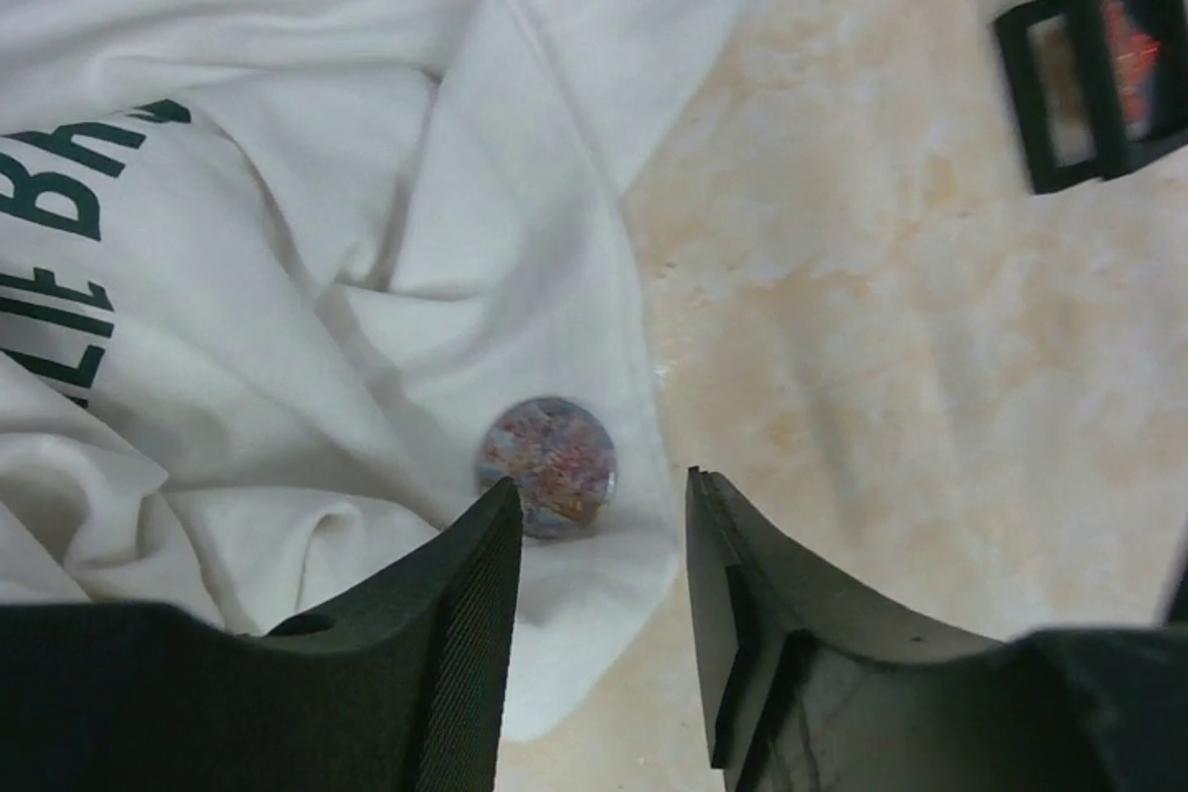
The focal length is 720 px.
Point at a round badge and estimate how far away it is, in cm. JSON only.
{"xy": [550, 449], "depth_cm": 22.6}
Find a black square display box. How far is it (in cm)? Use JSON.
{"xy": [1107, 127], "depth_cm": 24.7}
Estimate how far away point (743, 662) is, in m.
0.085
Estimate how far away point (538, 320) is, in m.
0.210
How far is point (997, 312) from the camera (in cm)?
27.9
